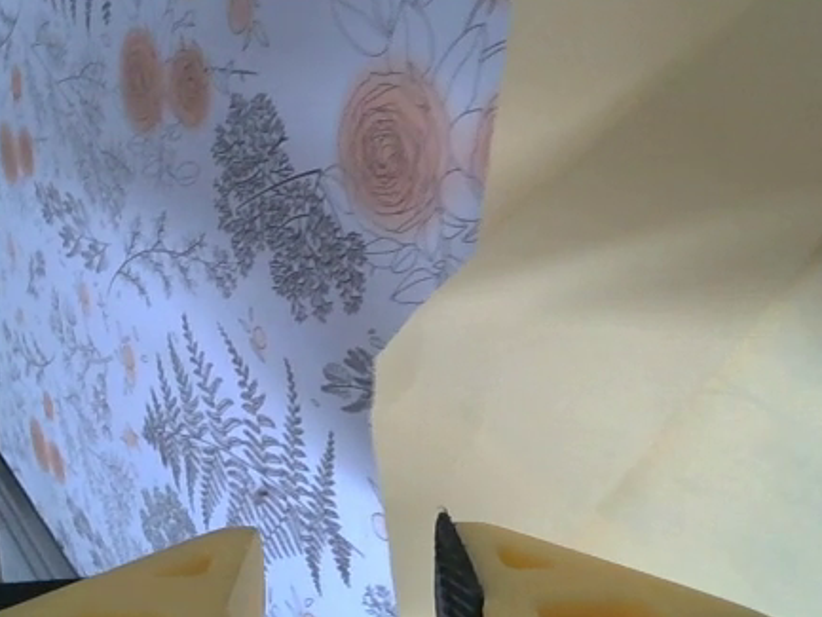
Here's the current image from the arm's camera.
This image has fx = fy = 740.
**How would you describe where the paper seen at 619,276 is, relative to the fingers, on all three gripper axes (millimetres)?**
right: 49 mm, up: 15 mm, forward: 51 mm

